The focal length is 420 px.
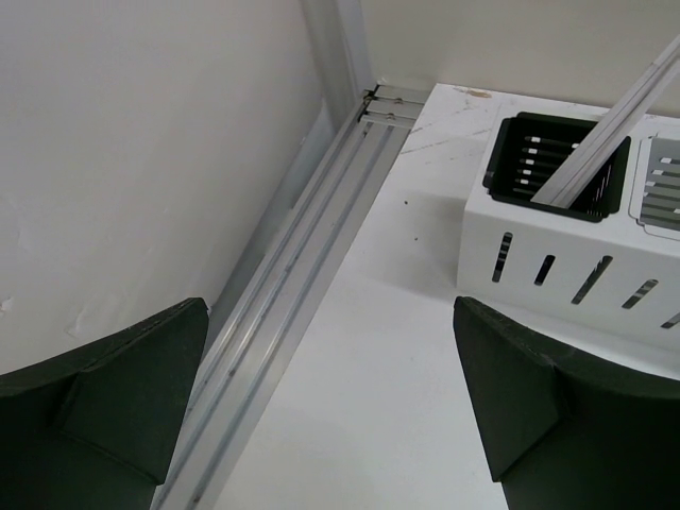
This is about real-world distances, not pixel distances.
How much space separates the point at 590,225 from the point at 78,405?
276 mm

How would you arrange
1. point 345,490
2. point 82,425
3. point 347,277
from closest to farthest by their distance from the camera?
1. point 82,425
2. point 345,490
3. point 347,277

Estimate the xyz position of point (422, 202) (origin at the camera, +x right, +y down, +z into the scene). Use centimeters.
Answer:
(8.5, -6.3, 44.8)

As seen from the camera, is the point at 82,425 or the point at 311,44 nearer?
the point at 82,425

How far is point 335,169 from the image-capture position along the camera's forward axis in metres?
0.52

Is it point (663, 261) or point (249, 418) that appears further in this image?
point (249, 418)

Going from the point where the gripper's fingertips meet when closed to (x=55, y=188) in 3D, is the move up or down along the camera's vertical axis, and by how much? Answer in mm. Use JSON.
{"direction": "up", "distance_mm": 67}

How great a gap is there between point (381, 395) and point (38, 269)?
278 mm

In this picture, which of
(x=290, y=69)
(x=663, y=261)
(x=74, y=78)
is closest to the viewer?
(x=663, y=261)

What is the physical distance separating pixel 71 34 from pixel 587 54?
18.35 inches

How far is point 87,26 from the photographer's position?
0.928 ft

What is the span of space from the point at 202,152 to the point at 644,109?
37.3cm

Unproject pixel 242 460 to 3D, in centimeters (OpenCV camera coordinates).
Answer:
(-8.5, 16.9, 34.9)

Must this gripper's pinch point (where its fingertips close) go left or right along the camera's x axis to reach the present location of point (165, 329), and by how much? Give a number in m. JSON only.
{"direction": "left", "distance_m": 0.043}

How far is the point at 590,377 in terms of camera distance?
0.07 meters

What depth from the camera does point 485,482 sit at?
309 millimetres

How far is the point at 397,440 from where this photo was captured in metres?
0.34

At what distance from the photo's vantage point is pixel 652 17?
37.8 centimetres

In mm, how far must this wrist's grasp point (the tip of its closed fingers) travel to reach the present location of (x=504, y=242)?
191

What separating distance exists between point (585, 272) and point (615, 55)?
0.28 m

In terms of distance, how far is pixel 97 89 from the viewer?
30.0 centimetres

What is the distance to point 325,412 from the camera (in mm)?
357

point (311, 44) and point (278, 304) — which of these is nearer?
point (278, 304)

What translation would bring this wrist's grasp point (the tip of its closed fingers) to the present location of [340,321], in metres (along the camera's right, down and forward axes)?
(0.003, 0.041, 0.248)

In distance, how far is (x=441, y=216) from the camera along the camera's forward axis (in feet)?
1.43

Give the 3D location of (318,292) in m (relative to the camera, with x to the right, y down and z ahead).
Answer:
(-0.025, 0.032, 0.426)

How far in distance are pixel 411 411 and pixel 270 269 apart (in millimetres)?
219
